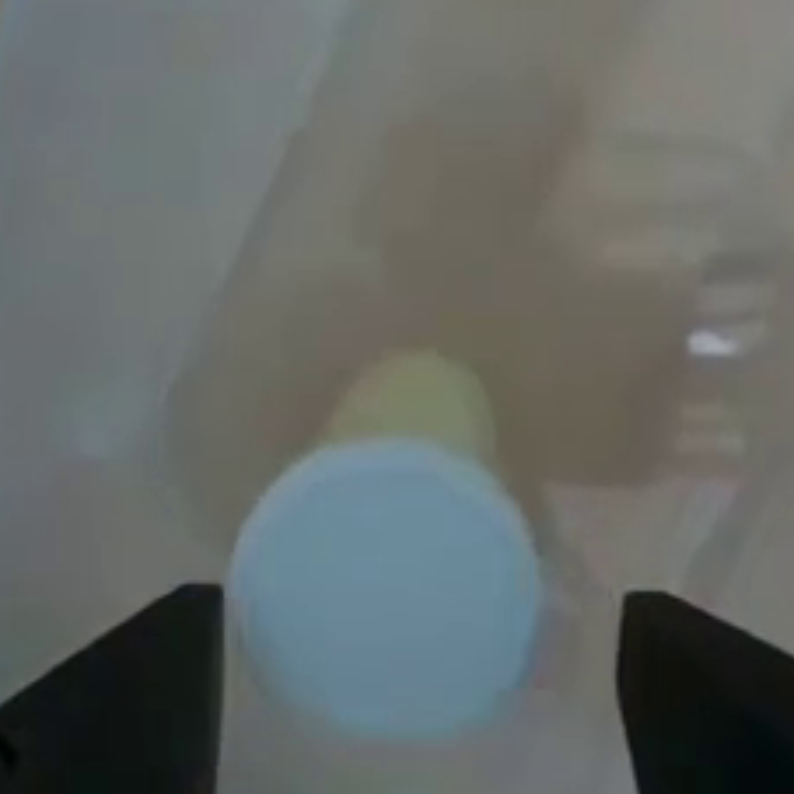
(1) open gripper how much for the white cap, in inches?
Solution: 1.1 inches
